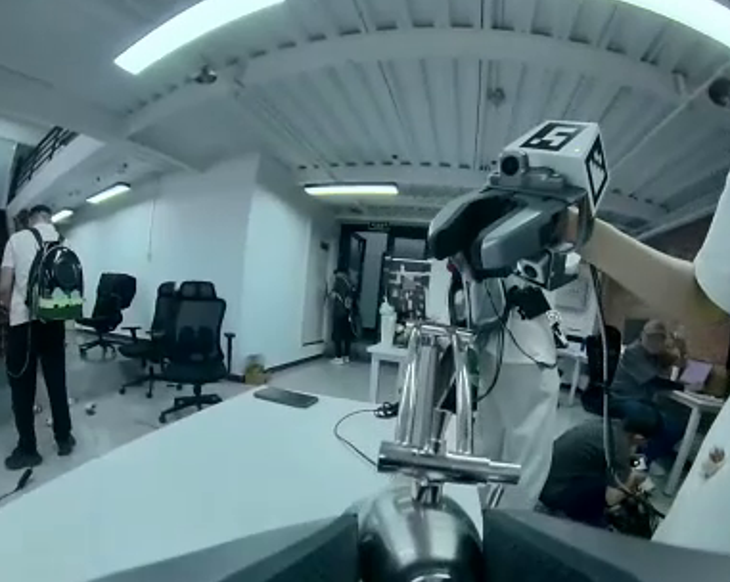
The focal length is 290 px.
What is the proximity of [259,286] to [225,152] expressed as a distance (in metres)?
1.75

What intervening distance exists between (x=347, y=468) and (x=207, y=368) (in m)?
2.43

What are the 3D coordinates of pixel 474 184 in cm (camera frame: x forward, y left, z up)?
(350.5, -130.0, 138.0)

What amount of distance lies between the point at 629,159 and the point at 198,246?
495.5 cm

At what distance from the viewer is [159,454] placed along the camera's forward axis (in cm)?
39.6

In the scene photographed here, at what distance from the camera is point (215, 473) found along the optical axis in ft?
1.21

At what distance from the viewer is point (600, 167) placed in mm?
234

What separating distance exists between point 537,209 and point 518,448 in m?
0.91

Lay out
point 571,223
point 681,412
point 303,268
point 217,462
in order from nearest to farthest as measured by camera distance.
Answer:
1. point 571,223
2. point 217,462
3. point 681,412
4. point 303,268

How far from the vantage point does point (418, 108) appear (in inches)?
102.48

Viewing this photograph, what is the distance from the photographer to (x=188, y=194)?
372.1 cm

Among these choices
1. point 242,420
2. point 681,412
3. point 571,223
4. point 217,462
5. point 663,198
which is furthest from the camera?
point 663,198

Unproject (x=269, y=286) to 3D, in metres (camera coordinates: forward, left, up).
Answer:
(3.959, 1.278, 0.091)

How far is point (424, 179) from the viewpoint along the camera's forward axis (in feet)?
12.10

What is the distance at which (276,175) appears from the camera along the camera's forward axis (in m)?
3.87

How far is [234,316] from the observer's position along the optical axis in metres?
3.50

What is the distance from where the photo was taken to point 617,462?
2.783 ft

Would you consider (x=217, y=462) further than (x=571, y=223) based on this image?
Yes

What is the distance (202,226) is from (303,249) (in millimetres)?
1465

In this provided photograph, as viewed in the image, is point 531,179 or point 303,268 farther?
point 303,268

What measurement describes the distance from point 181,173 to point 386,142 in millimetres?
2708

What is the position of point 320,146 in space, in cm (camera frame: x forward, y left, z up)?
(352.9, 55.1, 173.9)
